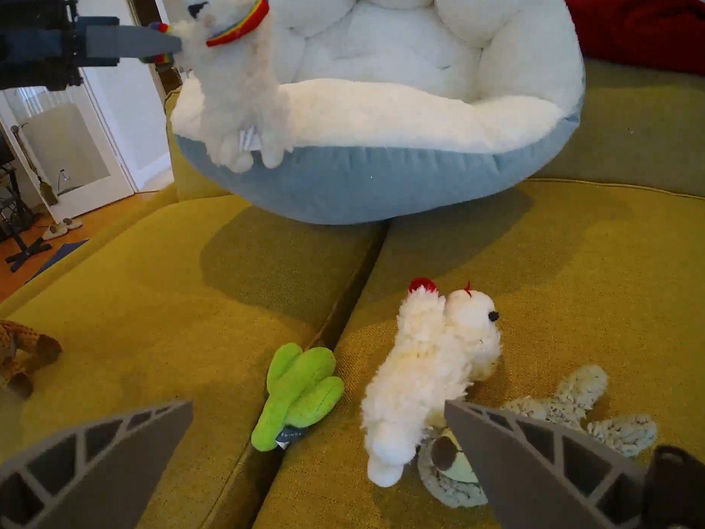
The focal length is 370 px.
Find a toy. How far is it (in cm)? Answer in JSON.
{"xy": [306, 392], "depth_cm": 31.2}
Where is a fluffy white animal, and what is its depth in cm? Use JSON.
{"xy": [447, 340], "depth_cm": 25.6}
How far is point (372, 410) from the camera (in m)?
0.221
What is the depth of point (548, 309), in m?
0.324
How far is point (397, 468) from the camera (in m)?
0.227
